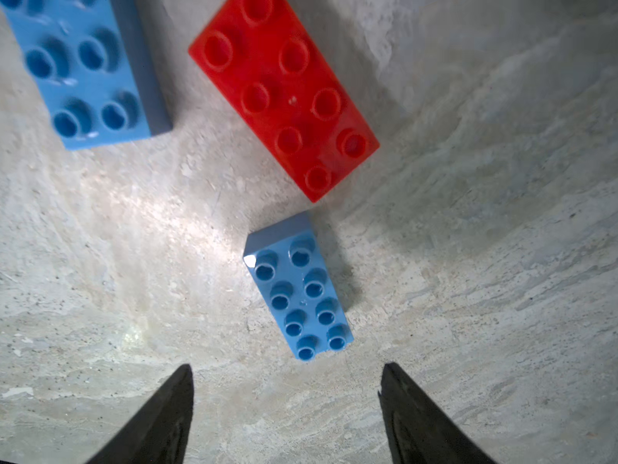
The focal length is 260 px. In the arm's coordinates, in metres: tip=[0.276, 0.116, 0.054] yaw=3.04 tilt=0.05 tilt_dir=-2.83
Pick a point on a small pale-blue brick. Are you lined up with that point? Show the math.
Small pale-blue brick: pixel (301, 297)
Going straight down, the gripper lands at: (282, 322)
Offset right in the image ≈ 0.008 m
Offset up in the image ≈ 0.010 m
Image right, in the arm's axes = (cos(yaw), sin(yaw)) = (cos(3.04), sin(3.04)) = (-0.995, 0.101)
Image up, in the arm's axes = (-sin(yaw), cos(yaw)) = (-0.101, -0.995)
Move = offset right × image right + offset up × image up = 0.008 × (-0.995, 0.101) + 0.010 × (-0.101, -0.995) = (-0.009, -0.009) m
Goal = tip + move = (0.276, 0.116) + (-0.009, -0.009) = (0.267, 0.107) m
Distance to move = √((-0.009)² + (-0.009)²) = 0.013 m
Lined up (within 0.02 m)? 0.013 < 0.02, so yes
